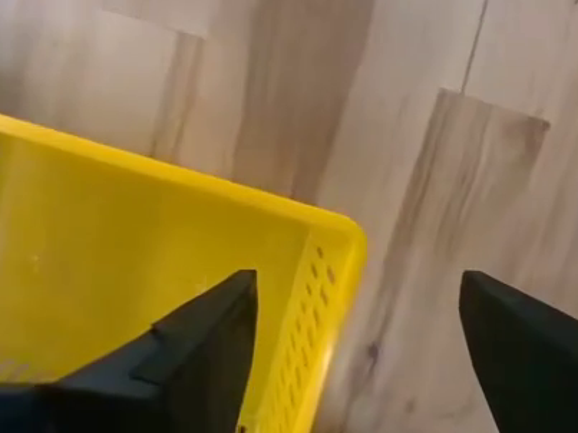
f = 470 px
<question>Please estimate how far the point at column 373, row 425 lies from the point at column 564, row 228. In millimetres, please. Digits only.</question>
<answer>116</answer>
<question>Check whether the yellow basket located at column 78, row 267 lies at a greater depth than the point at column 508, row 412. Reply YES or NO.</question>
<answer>YES.</answer>
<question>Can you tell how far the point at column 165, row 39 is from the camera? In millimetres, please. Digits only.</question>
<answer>179</answer>
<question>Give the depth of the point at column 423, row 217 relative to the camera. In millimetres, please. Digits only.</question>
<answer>182</answer>
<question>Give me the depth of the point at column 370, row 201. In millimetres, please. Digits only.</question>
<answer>183</answer>
